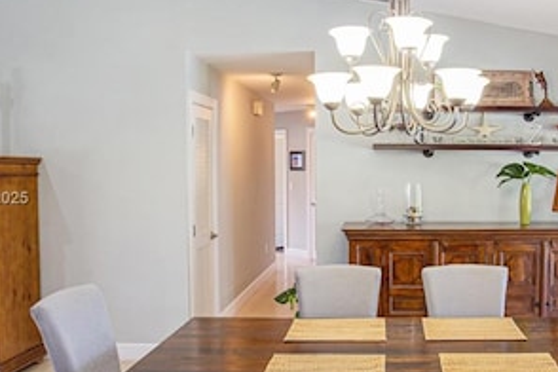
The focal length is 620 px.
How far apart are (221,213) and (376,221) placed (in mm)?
1782

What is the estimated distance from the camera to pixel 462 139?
4.40m

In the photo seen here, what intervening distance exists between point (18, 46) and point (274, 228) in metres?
4.86

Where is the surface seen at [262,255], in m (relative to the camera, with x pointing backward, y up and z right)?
(-8.00, -0.89, -0.17)

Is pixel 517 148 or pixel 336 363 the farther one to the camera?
pixel 517 148

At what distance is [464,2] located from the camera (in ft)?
13.3

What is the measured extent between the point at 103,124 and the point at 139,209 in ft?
2.25

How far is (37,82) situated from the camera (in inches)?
196

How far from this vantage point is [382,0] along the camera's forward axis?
4419mm

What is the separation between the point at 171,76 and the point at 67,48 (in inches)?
30.9

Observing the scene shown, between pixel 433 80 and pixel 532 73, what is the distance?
2.26 meters

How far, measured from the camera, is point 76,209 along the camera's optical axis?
497cm

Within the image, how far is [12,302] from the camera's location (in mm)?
4639

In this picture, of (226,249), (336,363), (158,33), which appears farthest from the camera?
(226,249)

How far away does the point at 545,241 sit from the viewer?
391cm

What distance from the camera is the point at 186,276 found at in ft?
15.9

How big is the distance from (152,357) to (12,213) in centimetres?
265

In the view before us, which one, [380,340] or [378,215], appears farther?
[378,215]

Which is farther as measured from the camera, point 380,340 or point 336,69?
point 336,69

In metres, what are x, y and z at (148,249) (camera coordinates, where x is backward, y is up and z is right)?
(-4.89, -0.48, -0.94)

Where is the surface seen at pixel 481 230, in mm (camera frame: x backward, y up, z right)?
(-3941, -298, 1349)

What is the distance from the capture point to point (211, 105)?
214 inches

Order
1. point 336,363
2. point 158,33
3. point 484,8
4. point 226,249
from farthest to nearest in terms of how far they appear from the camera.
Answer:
point 226,249 > point 158,33 > point 484,8 > point 336,363
